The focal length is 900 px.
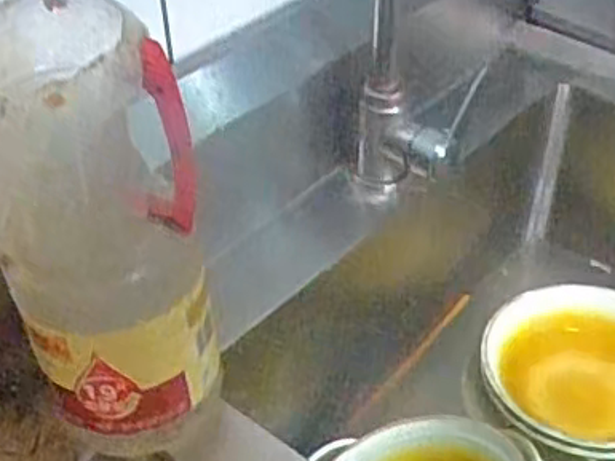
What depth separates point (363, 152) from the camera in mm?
734

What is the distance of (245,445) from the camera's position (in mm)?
548

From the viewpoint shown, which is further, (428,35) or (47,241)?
(428,35)

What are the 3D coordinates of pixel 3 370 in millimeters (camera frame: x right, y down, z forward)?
(-180, 84, 539)

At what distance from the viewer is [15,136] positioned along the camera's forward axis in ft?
1.305

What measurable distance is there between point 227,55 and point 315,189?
136 mm

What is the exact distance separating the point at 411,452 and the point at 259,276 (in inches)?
7.86

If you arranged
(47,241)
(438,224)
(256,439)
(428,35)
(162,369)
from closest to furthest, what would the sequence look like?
(47,241) → (162,369) → (256,439) → (428,35) → (438,224)

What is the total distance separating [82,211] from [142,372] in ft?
0.381

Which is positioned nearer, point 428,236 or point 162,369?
point 162,369

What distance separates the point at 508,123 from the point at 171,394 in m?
0.492

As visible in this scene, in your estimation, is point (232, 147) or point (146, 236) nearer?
point (146, 236)

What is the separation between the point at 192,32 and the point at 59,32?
32.1 cm

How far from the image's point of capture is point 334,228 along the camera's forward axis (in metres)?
0.778

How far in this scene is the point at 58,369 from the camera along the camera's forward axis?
1.649 ft

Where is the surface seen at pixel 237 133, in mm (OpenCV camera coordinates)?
(-58, -81, 744)

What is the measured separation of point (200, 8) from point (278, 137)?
12.7 centimetres

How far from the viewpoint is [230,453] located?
538mm

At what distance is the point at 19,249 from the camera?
445 millimetres

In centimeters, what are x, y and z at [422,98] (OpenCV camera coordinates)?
(11.1, -12.8, 85.9)

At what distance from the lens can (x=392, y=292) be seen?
86.1cm

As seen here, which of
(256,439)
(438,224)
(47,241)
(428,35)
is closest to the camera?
(47,241)

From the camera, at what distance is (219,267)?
2.602ft
